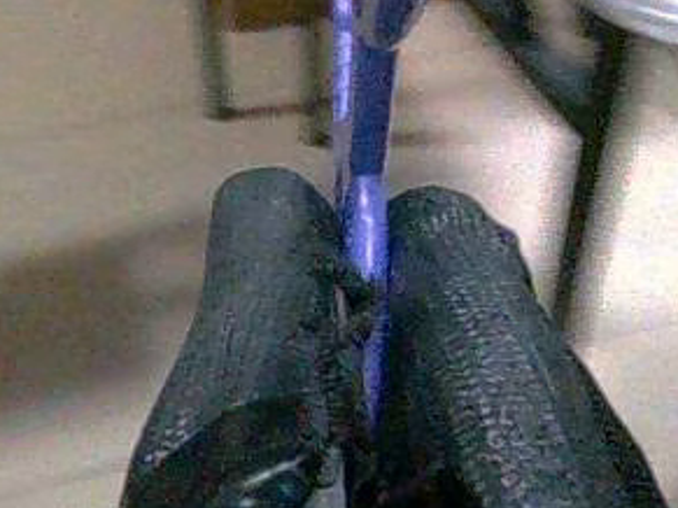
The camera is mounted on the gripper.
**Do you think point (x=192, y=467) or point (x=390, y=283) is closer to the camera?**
point (x=192, y=467)

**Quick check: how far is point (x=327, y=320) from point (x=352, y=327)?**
0.4 centimeters

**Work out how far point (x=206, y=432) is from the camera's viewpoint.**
6.2 centimeters

